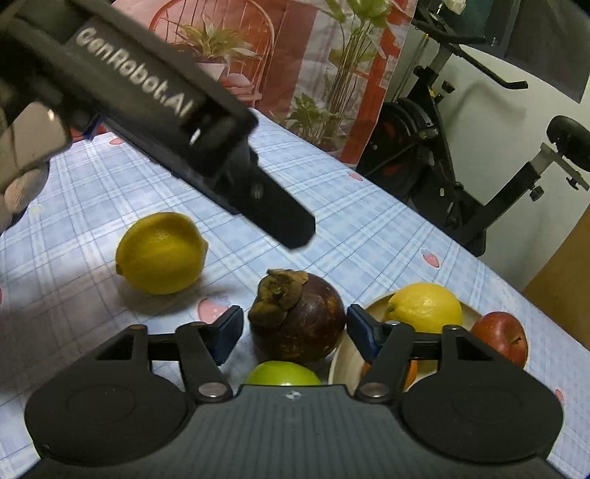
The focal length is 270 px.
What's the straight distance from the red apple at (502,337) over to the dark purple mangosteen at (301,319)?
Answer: 149 millimetres
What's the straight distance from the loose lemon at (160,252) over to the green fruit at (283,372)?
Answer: 92 millimetres
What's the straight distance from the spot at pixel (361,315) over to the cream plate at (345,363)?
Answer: 66 millimetres
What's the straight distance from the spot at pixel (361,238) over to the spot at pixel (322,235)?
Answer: 41 millimetres
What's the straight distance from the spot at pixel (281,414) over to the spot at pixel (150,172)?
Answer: 290 millimetres
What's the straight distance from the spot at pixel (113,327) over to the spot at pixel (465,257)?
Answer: 368 millimetres
